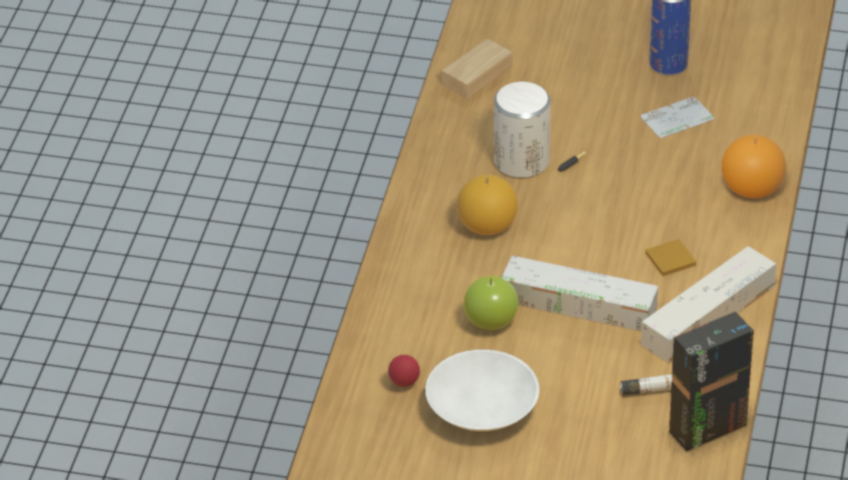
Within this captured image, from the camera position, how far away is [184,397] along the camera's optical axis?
16.225ft

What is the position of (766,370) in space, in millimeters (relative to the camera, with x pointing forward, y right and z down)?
(4970, 554, 211)

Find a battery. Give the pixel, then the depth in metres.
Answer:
(645,385), 3.749 metres

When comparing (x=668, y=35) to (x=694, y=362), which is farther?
(x=668, y=35)

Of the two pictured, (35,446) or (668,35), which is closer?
(668,35)

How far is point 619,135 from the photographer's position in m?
4.130

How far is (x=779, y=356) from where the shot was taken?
499.4 cm

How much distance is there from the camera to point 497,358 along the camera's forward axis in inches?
148.72

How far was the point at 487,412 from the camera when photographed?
12.253 feet

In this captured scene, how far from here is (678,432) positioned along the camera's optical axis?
3.684 m

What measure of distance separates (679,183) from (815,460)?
91.4cm

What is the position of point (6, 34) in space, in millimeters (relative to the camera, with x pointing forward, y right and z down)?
(5667, -770, -379)

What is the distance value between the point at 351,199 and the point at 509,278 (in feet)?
4.802

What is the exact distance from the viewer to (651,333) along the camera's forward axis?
3.794 m

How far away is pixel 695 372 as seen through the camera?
360.0cm

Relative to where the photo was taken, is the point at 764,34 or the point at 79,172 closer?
the point at 764,34

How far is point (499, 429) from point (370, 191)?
164.1cm

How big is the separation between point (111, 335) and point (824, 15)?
138.9 cm
